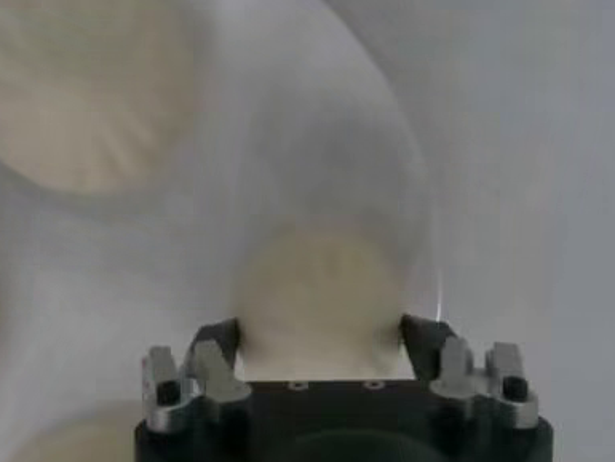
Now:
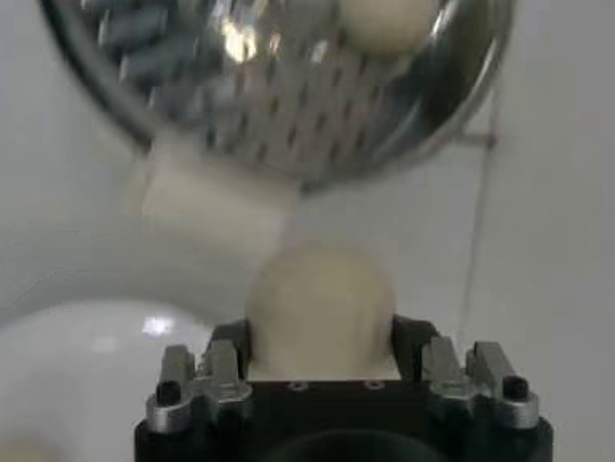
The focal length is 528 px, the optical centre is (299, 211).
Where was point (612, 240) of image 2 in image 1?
out of view
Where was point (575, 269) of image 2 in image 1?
out of view
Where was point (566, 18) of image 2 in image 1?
out of view
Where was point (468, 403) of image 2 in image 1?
on the gripper
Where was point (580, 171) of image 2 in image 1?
out of view
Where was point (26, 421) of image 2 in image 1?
out of view
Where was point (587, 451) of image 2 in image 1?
out of view
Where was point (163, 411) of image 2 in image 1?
on the gripper
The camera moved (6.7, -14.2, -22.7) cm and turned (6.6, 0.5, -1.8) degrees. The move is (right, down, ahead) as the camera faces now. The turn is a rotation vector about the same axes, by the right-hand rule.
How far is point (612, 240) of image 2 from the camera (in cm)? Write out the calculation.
Same point in image 1: out of view, so can't triangulate
Depth by eye ≈ 54.7 cm
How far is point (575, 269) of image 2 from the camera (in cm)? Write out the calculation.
Same point in image 1: out of view, so can't triangulate
Depth by eye ≈ 54.8 cm
